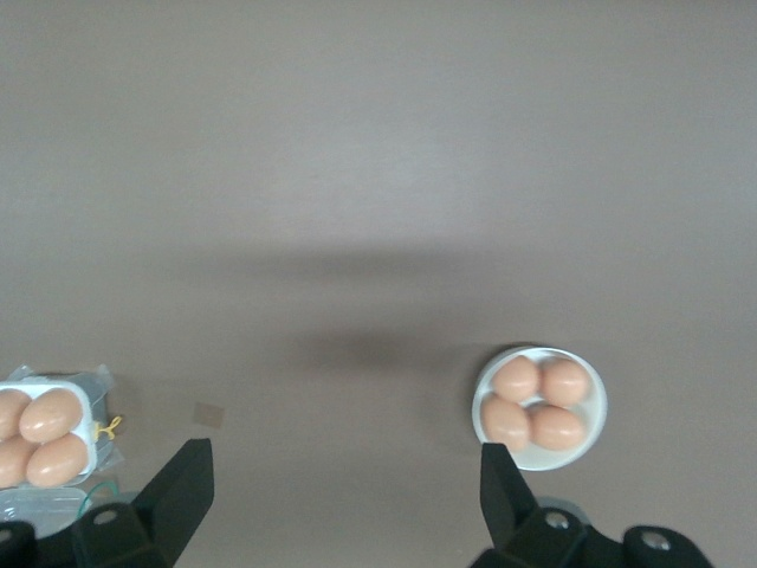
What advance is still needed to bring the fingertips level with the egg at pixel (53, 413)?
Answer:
roughly 235 mm
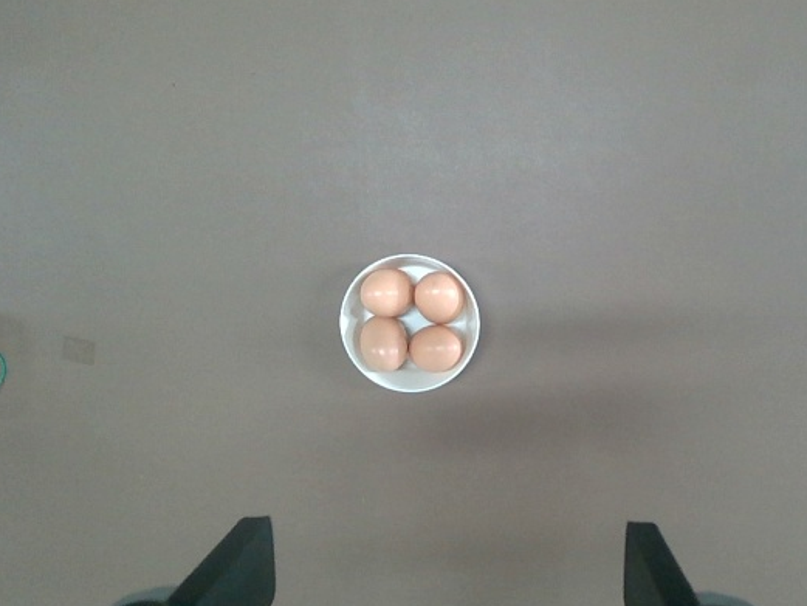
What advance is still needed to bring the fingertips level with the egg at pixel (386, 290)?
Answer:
roughly 347 mm
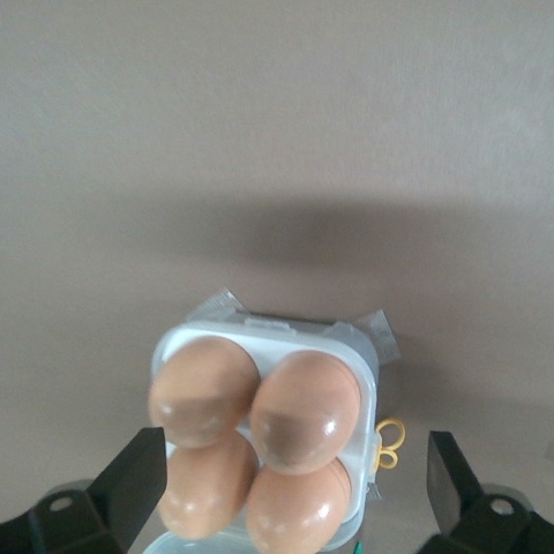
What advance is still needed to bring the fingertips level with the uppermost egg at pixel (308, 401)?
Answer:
roughly 7 mm
